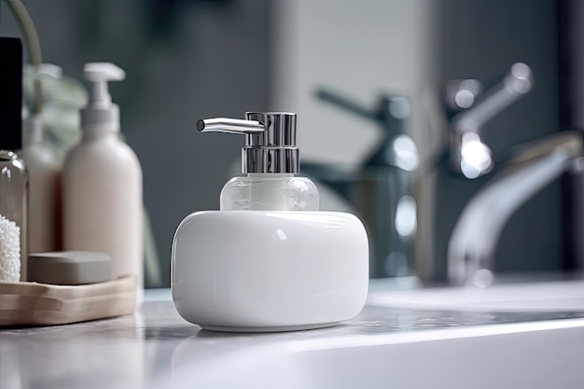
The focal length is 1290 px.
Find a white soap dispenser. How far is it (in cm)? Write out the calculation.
Pixel: (104, 182)
Endpoints: (94, 62), (113, 275)
Apparent size = sqrt((113 - 94)**2 + (275 - 62)**2) = 214 px
True size ~ 14.8 cm
Depth = focal length * true size / apparent size = 1290 * 14.8 / 214 = 89.2 cm
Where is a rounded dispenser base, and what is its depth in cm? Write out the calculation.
Pixel: (270, 269)
Endpoints: (173, 272), (367, 267)
Apparent size = sqrt((367 - 173)**2 + (272 - 267)**2) = 194 px
True size ~ 10.7 cm
Depth = focal length * true size / apparent size = 1290 * 10.7 / 194 = 71.1 cm
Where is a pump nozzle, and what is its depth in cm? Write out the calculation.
Pixel: (262, 140)
Endpoints: (201, 119), (298, 155)
Apparent size = sqrt((298 - 201)**2 + (155 - 119)**2) = 103 px
True size ~ 6.0 cm
Depth = focal length * true size / apparent size = 1290 * 6.0 / 103 = 75.1 cm
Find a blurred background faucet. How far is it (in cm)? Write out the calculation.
Pixel: (380, 184)
Endpoints: (367, 107), (393, 275)
Apparent size = sqrt((393 - 367)**2 + (275 - 107)**2) = 170 px
True size ~ 15.9 cm
Depth = focal length * true size / apparent size = 1290 * 15.9 / 170 = 120.7 cm
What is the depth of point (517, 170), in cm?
118.5
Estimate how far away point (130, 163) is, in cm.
90.8
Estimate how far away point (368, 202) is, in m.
1.20
